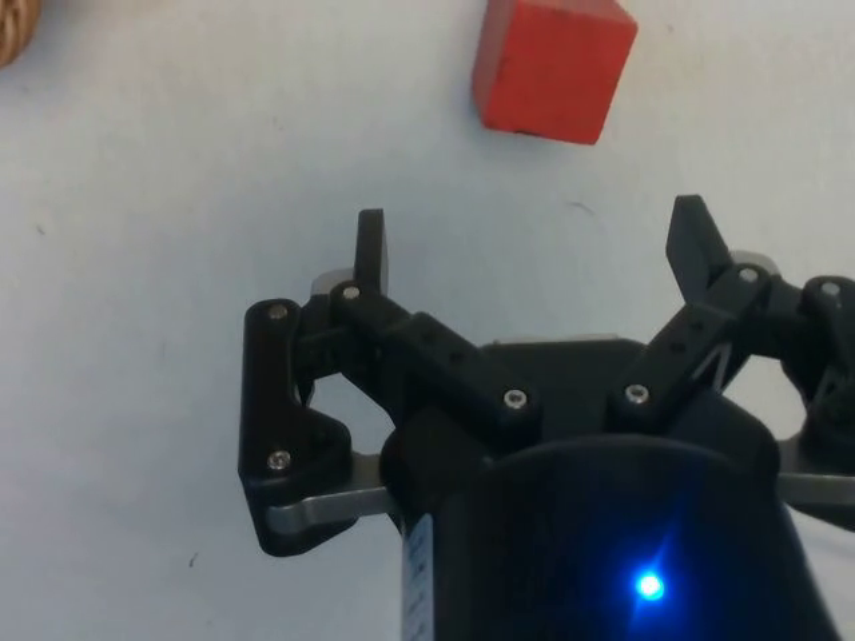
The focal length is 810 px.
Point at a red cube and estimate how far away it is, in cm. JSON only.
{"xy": [553, 56], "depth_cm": 30.6}
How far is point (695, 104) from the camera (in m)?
0.38
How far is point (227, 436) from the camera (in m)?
0.48
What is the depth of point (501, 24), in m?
0.31
